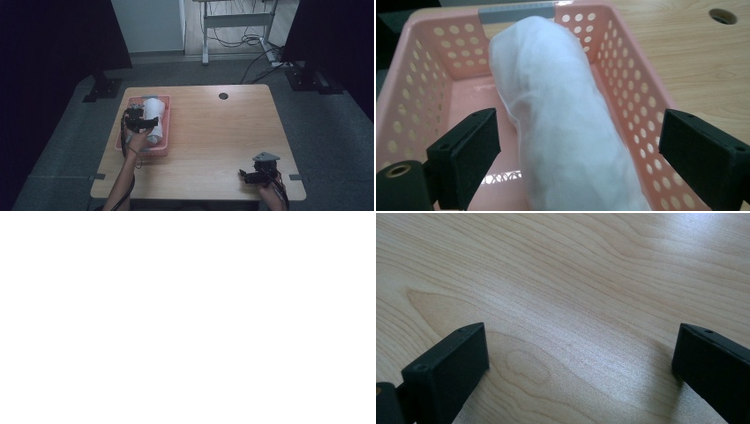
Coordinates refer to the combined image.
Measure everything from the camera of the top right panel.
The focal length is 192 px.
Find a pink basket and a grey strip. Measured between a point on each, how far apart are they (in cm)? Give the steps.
Pink basket: pixel (635, 88), depth ≈ 18.3 cm
Grey strip: pixel (516, 12), depth ≈ 20.0 cm
Offset across the image ≈ 14.3 cm
Depth offset = 20.0 − 18.3 = 1.7 cm
Straight-line distance = √(offset across the image² + depth offset²) = √(14.3² + 1.7²) = 14.4 cm
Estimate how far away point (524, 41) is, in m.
0.18
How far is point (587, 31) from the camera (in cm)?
23.7
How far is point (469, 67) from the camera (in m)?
0.24
